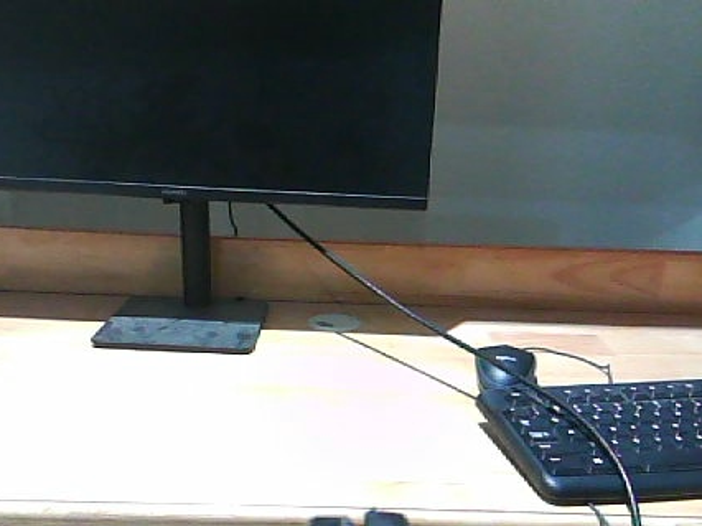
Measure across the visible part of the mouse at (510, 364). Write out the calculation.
Actual size ≈ 5.9 cm
Endpoints: (476, 370), (535, 361)
Apparent size = √((535 − 476)² + (370 − 361)²) = 60 px
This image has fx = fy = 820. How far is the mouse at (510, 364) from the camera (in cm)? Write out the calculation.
Distance from the camera = focal length × actual size / apparent size = 820 × 5.9 / 60 = 80.6 cm
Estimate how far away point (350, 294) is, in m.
1.077
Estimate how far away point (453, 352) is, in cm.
92.1
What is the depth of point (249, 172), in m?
0.867
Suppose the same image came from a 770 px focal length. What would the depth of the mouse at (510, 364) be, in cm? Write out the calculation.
Distance from the camera = focal length × actual size / apparent size = 770 × 5.9 / 60 = 75.7 cm
